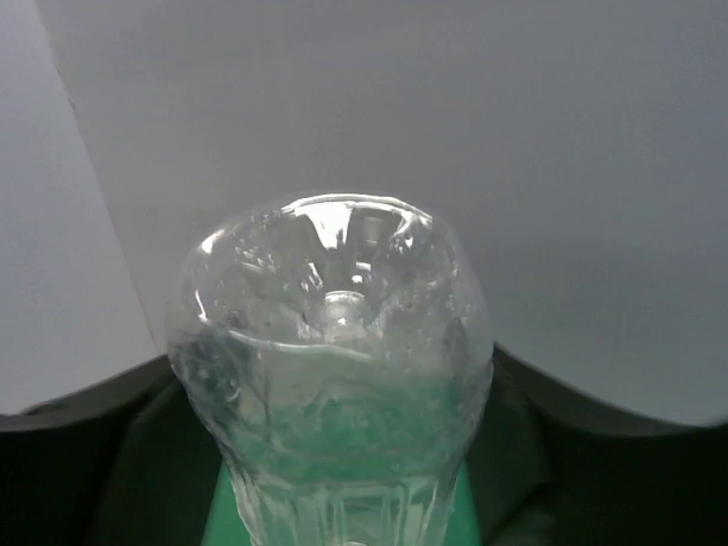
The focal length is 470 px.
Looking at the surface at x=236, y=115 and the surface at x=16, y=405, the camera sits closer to the surface at x=236, y=115.
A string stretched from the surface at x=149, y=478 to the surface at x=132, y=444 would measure 10mm.
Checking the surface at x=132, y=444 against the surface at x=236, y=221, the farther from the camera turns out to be the surface at x=236, y=221.
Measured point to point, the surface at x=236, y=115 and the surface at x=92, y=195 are 328mm apart.
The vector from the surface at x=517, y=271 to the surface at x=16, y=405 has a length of 623mm.
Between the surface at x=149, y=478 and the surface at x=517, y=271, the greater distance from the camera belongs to the surface at x=517, y=271.
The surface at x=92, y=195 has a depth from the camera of 609mm.
